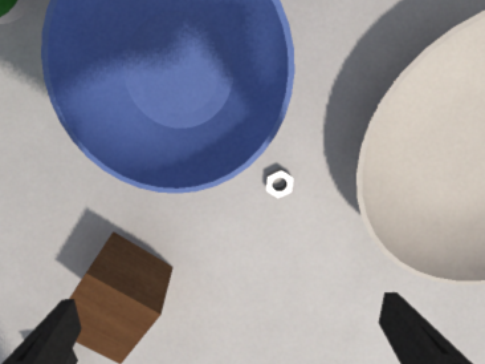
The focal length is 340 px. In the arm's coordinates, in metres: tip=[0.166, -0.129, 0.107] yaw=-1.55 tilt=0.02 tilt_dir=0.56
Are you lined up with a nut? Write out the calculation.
Nut: at (281, 189)
Spot straight below the gripper: (227, 179)
Offset right in the image ~ 0.036 m
Offset up in the image ~ -0.006 m
Image right, in the arm's axes = (cos(yaw), sin(yaw)) = (cos(-1.55), sin(-1.55)) = (0.021, -1.000)
Image up, in the arm's axes = (-sin(yaw), cos(yaw)) = (1.000, 0.021)
Move = offset right * image right + offset up * image up = 0.036 * (0.021, -1.000) + (-0.006) * (1.000, 0.021) = (-0.005, -0.036) m
New position = tip + move = (0.166, -0.129) + (-0.005, -0.036) = (0.161, -0.165) m
Distance to move = sqrt((-0.005)**2 + (-0.036)**2) = 0.036 m
Lined up (within 0.02 m)? 0.036 >= 0.02, so no
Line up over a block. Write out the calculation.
Block: at (119, 297)
Spot straight below the gripper: (227, 179)
Offset right in the image ~ -0.066 m
Offset up in the image ~ -0.056 m
Image right, in the arm's axes = (cos(yaw), sin(yaw)) = (cos(-1.55), sin(-1.55)) = (0.021, -1.000)
Image up, in the arm's axes = (-sin(yaw), cos(yaw)) = (1.000, 0.021)
Move = offset right * image right + offset up * image up = -0.066 * (0.021, -1.000) + (-0.056) * (1.000, 0.021) = (-0.057, 0.065) m
New position = tip + move = (0.166, -0.129) + (-0.057, 0.065) = (0.109, -0.064) m
Distance to move = sqrt((-0.057)**2 + 0.065**2) = 0.086 m
Lined up before moving (within 0.02 m)? 0.086 >= 0.02, so no
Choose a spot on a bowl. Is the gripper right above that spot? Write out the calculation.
Bowl: at (167, 62)
Spot straight below the gripper: (227, 179)
Offset right in the image ~ -0.033 m
Offset up in the image ~ 0.075 m
Image right, in the arm's axes = (cos(yaw), sin(yaw)) = (cos(-1.55), sin(-1.55)) = (0.021, -1.000)
Image up, in the arm's axes = (-sin(yaw), cos(yaw)) = (1.000, 0.021)
Move = offset right * image right + offset up * image up = -0.033 * (0.021, -1.000) + 0.075 * (1.000, 0.021) = (0.074, 0.035) m
New position = tip + move = (0.166, -0.129) + (0.074, 0.035) = (0.240, -0.094) m
Distance to move = sqrt(0.074**2 + 0.035**2) = 0.082 m
Lined up (within 0.02 m)? 0.082 >= 0.02, so no
